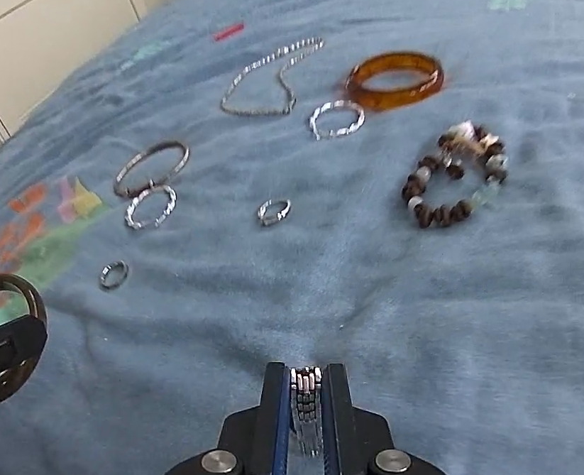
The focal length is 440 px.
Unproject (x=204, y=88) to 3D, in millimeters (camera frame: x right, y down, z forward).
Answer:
(-89, -150, 417)

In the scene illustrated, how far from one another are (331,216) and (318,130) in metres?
0.09

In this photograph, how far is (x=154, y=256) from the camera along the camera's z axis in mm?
266

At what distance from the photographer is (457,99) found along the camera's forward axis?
272 mm

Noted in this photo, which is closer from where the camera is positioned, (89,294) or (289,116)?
(89,294)

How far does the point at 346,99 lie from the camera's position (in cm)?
31.7

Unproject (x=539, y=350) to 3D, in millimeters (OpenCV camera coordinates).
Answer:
(95, 42, 145)

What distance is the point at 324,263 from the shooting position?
0.22 m

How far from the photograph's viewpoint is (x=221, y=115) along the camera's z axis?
0.36m

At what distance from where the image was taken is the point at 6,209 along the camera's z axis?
40.2 centimetres

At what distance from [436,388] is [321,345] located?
0.177 feet

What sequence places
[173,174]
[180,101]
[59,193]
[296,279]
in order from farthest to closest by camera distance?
[180,101]
[59,193]
[173,174]
[296,279]

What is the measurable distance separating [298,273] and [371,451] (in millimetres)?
142

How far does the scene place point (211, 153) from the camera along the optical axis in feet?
1.07

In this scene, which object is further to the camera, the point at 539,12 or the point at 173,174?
the point at 539,12

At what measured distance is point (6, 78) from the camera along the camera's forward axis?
39.19 inches

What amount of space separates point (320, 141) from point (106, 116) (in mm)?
301

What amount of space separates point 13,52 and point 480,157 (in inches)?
51.10

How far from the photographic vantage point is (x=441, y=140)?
0.24m

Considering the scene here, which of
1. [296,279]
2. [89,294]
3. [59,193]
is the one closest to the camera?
[296,279]

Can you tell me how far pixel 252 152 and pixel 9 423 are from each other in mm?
242

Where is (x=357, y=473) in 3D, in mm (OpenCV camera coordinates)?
(12, 43, 71)

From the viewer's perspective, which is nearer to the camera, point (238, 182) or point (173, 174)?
point (238, 182)
